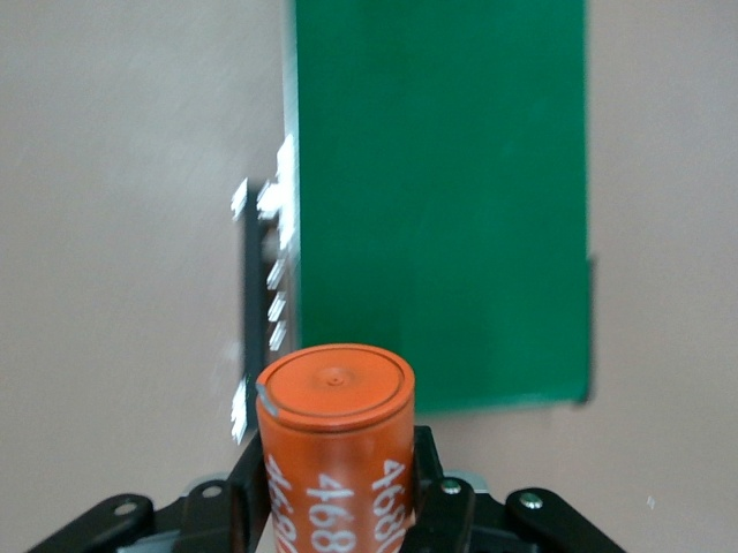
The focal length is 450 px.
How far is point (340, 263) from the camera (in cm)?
20.4
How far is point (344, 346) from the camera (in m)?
0.154
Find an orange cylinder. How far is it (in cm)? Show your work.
Position in the image: (337, 402)
Endpoints: (264, 448), (412, 448)
Span in pixels = 412 − 264 = 148 px
Physical span ≈ 4.2 cm
Distance from the camera = focal length × physical span ÷ span in pixels = 450 × 4.2 ÷ 148 = 12.8 cm
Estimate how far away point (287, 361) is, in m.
0.144
